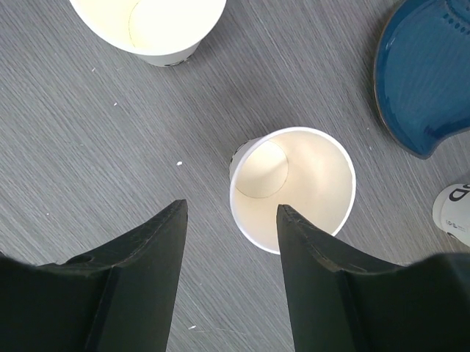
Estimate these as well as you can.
Question: What lateral offset do the fingertips have to make up to be aligned with the lidless cream paper cup near (294, 187)? (Unit: millimetres)
Answer: right: 59 mm

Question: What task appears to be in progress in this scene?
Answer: The gripper appears to be positioned to grasp one of the items on the surface, or to have just released it.

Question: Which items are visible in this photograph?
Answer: Cream and white cup-like containers, part of a dark blue dish-like object and two black gripper fingers are visible over a grey surface.

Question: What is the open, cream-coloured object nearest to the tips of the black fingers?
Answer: It appears to be an empty cup without a lid.

Question: Please tell me the depth of the blue plate near (426, 73) as seen from the camera. (Unit: millimetres)
Answer: roughly 296 mm

